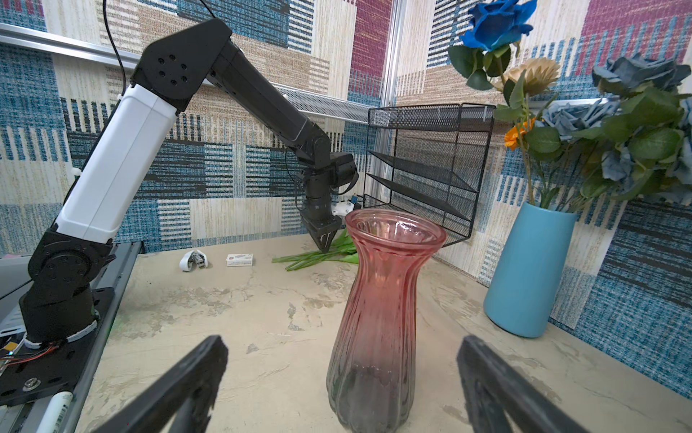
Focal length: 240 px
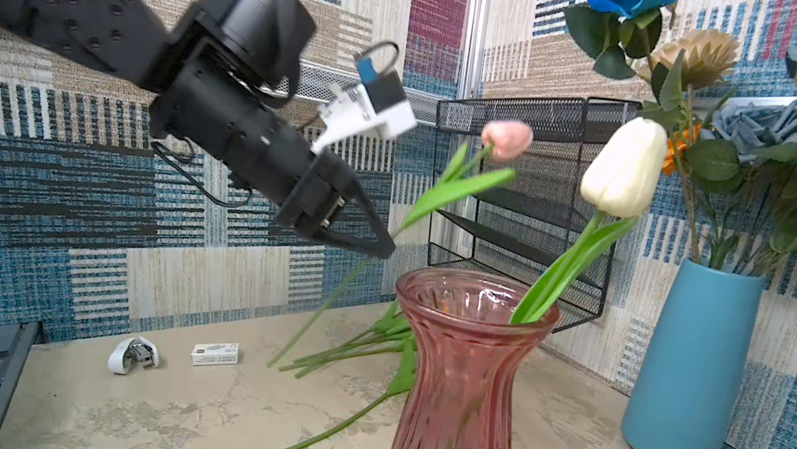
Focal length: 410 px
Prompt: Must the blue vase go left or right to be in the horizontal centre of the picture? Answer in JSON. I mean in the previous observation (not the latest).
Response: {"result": "left"}

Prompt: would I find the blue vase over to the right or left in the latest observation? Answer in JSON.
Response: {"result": "right"}

